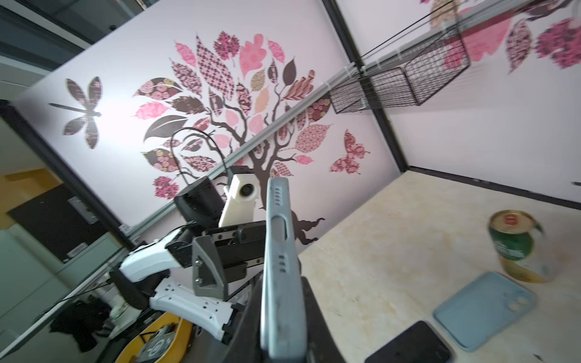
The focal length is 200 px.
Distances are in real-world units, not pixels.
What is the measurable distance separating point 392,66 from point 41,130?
1115mm

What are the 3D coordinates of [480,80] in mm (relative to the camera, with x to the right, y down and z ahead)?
(467, -202, 479)

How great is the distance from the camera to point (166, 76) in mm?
678

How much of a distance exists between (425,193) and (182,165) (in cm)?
84.2

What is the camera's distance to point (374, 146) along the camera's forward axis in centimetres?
86.3

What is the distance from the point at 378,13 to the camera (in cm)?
59.7

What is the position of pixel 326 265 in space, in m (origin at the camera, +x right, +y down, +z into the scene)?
(0.147, 0.288, 0.673)

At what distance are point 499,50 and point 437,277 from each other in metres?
0.469

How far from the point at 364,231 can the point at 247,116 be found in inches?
22.14

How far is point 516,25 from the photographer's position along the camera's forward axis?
38.0cm

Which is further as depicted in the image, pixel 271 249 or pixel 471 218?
pixel 471 218

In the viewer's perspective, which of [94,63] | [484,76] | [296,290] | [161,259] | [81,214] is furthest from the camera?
[81,214]

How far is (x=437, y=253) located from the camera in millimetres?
500

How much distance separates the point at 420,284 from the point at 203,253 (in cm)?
49.3

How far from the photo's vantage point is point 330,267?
2.161 ft

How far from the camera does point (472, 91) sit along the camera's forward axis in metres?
0.506

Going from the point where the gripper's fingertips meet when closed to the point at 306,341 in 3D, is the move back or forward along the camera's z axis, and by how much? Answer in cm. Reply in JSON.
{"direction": "back", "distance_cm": 3.6}

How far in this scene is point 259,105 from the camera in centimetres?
74.7

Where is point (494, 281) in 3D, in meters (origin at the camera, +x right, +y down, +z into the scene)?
(0.412, 0.197, 0.394)

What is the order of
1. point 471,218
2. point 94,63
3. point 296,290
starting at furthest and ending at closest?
point 94,63 > point 471,218 > point 296,290

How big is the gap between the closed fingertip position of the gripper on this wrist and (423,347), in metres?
0.453

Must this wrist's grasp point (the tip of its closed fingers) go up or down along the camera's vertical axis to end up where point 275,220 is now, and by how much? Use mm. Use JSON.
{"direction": "up", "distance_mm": 32}

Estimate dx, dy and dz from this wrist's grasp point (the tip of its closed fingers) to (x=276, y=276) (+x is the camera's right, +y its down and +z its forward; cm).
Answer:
(-0.1, -1.8, -2.6)

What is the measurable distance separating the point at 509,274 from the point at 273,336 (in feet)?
1.831

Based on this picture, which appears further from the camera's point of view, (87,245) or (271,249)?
(87,245)

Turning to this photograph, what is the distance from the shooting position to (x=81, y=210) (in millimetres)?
769

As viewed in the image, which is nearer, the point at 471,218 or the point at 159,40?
the point at 471,218
